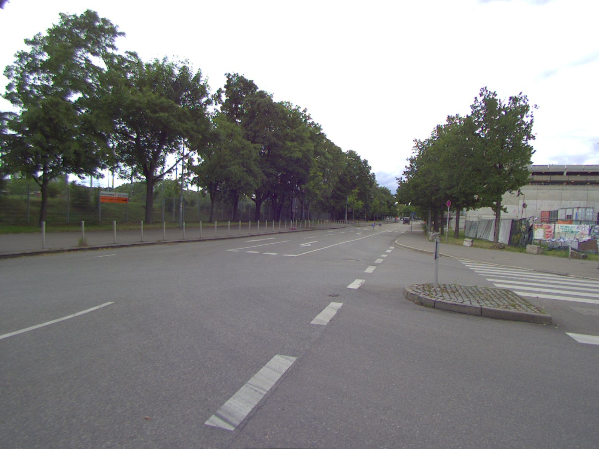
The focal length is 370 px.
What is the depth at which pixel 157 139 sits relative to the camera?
25.9 m

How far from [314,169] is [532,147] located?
24715 mm

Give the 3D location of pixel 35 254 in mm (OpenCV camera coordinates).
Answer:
(-8317, 915, 11236)

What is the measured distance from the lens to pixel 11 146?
1817 cm

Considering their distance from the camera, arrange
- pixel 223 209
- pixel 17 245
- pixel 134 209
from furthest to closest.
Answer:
pixel 223 209 > pixel 134 209 > pixel 17 245

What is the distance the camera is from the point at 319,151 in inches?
1823

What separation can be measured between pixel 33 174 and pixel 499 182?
2758 cm

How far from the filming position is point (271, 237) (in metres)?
22.9

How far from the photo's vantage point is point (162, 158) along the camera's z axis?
3090 cm

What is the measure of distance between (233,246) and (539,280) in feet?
37.1

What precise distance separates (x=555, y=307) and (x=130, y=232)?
19046mm

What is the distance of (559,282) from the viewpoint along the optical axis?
419 inches

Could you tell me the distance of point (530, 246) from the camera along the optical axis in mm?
20322

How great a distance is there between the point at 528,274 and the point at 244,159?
26049mm

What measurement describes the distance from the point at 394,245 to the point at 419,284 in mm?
15125

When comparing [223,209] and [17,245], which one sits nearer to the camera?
[17,245]

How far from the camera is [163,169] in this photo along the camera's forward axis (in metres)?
27.6

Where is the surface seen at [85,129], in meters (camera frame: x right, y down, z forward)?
(-11.61, -4.95, 19.52)

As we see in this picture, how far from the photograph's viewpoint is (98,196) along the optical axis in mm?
24319

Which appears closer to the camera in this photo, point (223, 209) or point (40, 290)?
point (40, 290)

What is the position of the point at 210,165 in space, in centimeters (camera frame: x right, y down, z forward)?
(-812, -513, 3339)

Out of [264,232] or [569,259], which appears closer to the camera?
[569,259]

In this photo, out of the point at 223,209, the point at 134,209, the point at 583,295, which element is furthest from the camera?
the point at 223,209
